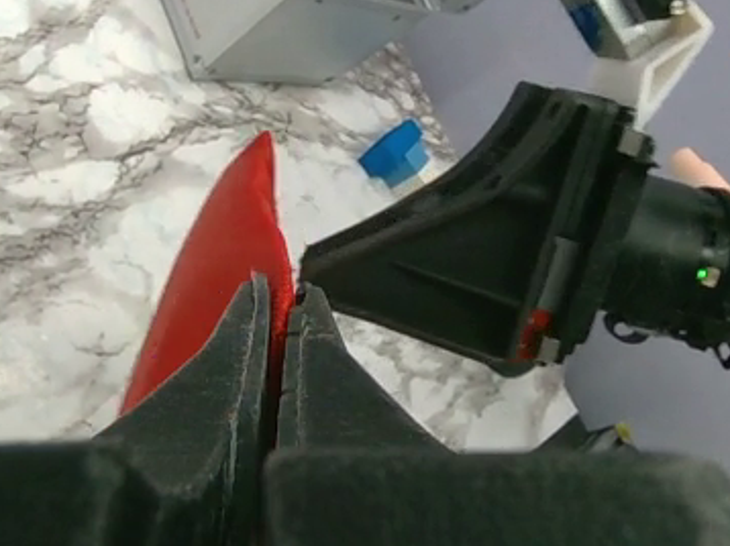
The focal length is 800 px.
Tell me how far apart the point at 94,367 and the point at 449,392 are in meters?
0.312

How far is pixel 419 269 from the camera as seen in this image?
0.290m

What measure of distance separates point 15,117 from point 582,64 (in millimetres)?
538

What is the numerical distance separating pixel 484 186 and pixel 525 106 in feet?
0.145

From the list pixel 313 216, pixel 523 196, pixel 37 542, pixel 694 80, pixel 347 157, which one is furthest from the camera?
pixel 694 80

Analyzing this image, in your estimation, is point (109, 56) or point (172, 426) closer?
point (172, 426)

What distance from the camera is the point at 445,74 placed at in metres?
0.846

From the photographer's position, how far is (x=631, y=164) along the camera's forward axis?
26.6 cm

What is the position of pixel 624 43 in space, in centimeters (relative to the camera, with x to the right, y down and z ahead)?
(8.9, -7.8, 27.1)

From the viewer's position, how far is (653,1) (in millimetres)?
269

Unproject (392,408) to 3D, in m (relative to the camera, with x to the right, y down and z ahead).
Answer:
(0.003, 0.015, 0.091)

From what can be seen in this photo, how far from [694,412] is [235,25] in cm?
55.5

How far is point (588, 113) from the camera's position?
26.7cm

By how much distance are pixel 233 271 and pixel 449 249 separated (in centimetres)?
13.1

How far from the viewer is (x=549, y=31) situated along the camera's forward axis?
0.779m

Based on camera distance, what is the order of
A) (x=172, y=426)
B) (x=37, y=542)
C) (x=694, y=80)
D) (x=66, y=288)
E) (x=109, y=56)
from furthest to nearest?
(x=694, y=80), (x=109, y=56), (x=66, y=288), (x=172, y=426), (x=37, y=542)

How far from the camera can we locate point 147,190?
490 mm

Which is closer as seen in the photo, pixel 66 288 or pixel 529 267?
pixel 529 267

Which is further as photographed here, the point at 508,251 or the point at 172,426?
the point at 508,251

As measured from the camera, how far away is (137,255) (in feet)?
1.525

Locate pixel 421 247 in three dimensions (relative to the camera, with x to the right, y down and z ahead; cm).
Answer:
(2.0, -1.0, 28.8)

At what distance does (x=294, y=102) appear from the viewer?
63.7cm

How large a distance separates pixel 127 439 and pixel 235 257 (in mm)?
94
